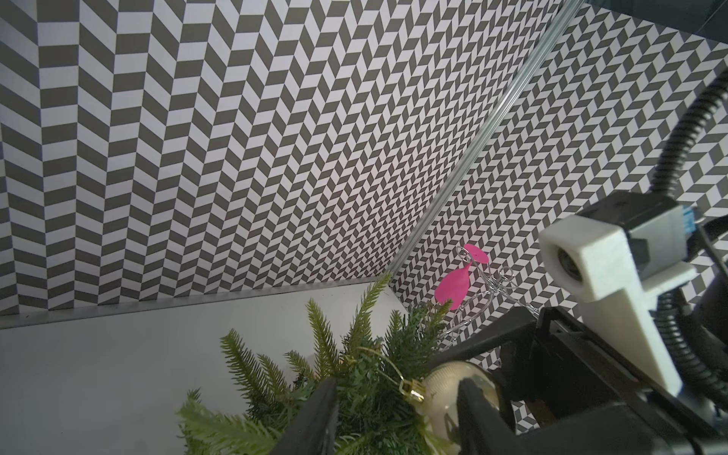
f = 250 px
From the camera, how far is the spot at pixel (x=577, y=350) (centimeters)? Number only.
14.0
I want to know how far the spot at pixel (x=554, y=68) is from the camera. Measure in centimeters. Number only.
64.9
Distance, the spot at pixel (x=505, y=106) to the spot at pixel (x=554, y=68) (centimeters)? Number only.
12.7
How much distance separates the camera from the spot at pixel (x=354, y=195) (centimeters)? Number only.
61.2
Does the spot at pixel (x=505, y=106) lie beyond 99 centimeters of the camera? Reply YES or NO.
NO
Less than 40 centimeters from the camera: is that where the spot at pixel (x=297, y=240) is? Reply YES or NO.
NO
